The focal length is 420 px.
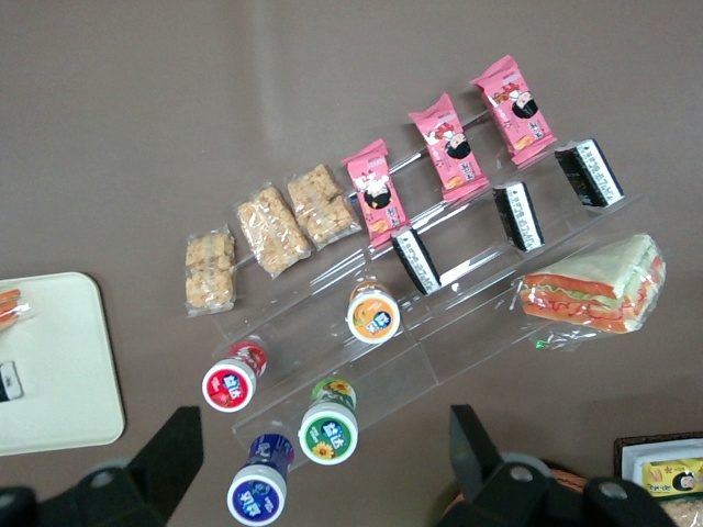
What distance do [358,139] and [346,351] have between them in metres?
0.303

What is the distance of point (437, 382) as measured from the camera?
0.624 m

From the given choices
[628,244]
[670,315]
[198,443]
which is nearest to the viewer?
[198,443]

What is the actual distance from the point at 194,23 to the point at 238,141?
0.547 feet

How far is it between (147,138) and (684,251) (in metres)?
0.777

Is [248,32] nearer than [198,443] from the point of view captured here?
No

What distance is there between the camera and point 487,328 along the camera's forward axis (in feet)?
2.017

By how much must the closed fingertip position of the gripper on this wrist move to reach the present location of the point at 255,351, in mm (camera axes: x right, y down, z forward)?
(-114, 54, 364)

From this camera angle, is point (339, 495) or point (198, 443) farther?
point (339, 495)

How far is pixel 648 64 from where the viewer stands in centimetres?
56.4

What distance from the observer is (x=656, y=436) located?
0.631 meters

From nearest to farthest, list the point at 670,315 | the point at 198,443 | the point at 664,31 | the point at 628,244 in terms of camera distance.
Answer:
the point at 198,443 → the point at 628,244 → the point at 664,31 → the point at 670,315

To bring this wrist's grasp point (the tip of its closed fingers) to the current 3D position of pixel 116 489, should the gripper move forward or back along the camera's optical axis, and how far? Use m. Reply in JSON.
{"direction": "back", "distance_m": 0.062}

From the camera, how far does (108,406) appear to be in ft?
2.096

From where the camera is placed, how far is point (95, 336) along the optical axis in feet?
2.057

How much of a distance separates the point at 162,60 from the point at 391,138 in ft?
1.096

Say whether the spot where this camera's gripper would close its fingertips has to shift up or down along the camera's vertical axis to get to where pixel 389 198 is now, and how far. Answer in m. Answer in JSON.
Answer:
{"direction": "up", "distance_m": 0.136}

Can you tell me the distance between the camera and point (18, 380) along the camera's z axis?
2.080 ft

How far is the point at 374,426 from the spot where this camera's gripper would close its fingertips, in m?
0.523

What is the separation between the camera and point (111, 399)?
63.7 centimetres

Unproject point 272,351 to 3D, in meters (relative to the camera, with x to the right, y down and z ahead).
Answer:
(-0.123, 0.129, 0.624)

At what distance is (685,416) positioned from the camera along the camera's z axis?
2.058 feet

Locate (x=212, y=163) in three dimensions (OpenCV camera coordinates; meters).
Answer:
(-0.202, -0.143, 0.594)

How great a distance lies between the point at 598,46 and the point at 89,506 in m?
0.699

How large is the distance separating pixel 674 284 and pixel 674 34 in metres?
0.340

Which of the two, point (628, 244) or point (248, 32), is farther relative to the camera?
point (248, 32)

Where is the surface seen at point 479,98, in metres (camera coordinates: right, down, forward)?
(0.168, -0.227, 0.576)
